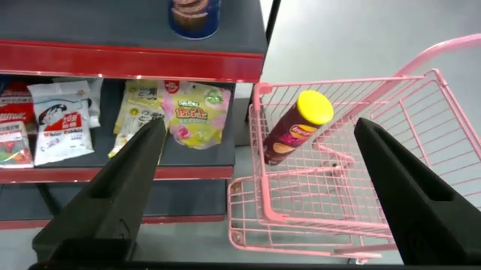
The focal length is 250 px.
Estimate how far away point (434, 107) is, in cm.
162.3
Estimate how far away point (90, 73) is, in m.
0.302
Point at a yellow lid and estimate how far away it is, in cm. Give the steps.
Location: (314, 106)
Opposite edges: (298, 99), (332, 116)
Span in the image = √((332 − 298)² + (116 − 99)²) = 38 px
True span ≈ 6.7 cm
Depth = focal length × true span ÷ span in the image = 250 × 6.7 ÷ 38 = 44.1 cm
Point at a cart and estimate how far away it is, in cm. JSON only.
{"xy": [304, 209], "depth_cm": 113.3}
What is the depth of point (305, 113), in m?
0.421
